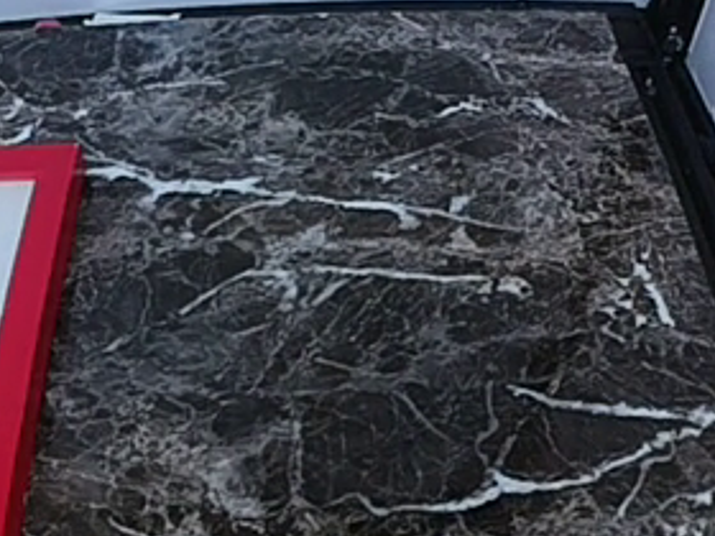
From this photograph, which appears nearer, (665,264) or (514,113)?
(665,264)

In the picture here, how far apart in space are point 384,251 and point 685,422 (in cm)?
16.6

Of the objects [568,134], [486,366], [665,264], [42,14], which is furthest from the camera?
[42,14]

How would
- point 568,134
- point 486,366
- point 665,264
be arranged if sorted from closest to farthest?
1. point 486,366
2. point 665,264
3. point 568,134

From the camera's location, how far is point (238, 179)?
454 millimetres

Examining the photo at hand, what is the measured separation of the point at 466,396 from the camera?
38.3 cm

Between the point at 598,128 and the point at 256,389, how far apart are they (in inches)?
9.79

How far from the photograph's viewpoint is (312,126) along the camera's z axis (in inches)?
18.90

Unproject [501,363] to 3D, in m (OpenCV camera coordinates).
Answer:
(0.066, 0.044, 0.393)

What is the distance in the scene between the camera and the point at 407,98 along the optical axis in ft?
1.628

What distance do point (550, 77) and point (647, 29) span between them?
117 mm

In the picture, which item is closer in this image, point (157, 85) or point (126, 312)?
point (126, 312)

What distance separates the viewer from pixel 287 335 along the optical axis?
40.0 centimetres

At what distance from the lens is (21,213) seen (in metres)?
0.420

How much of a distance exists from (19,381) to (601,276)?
279 mm

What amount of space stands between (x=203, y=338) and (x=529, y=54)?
273mm

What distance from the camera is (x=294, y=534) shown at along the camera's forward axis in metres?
0.343

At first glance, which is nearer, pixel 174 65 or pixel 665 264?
pixel 665 264

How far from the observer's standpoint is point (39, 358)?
14.65 inches

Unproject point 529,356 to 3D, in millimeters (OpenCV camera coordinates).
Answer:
(79, 41, 396)

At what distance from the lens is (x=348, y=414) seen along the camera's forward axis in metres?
0.377

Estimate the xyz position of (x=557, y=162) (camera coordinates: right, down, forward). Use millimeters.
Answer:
(110, -58, 470)

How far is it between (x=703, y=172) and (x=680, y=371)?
0.152 meters
